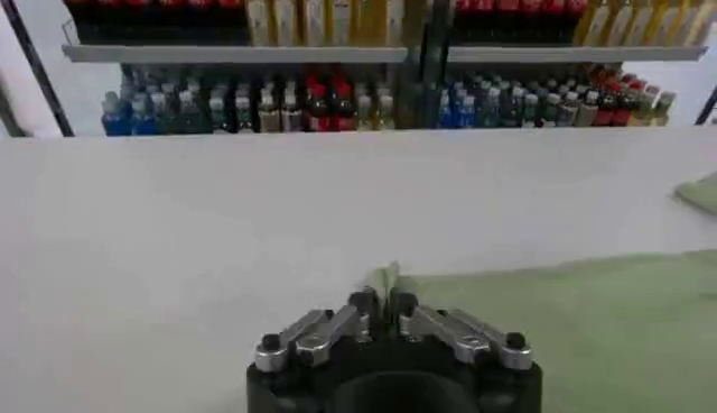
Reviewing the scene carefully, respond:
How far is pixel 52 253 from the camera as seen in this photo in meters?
0.249

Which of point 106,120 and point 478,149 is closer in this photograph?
point 478,149

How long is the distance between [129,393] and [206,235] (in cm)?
11.7

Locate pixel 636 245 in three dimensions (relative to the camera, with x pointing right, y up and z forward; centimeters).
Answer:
(21.3, -2.6, 28.2)

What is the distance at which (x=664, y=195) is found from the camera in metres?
0.342

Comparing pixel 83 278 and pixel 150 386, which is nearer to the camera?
pixel 150 386

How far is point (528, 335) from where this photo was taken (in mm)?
213

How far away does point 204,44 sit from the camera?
95.8 cm

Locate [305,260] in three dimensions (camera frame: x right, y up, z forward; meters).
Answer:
(-0.037, -0.034, 0.254)

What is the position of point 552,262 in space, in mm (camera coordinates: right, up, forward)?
(138, -36, 263)

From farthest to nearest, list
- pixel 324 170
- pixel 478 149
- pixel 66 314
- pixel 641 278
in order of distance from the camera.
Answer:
pixel 478 149 > pixel 324 170 > pixel 641 278 > pixel 66 314

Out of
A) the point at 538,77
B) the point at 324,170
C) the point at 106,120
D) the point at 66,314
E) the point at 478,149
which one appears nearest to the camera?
the point at 66,314

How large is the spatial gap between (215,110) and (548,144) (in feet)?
3.067

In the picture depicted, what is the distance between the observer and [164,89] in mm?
1076

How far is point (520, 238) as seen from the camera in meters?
0.283

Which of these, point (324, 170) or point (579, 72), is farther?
point (579, 72)

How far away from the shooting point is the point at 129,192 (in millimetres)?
309

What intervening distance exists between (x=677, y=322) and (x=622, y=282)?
1.39 inches

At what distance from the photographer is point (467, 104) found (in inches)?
46.55

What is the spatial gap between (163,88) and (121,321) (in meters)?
1.068

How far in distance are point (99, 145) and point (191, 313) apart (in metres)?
0.261

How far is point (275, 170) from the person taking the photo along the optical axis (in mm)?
349

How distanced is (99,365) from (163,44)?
3.206 feet
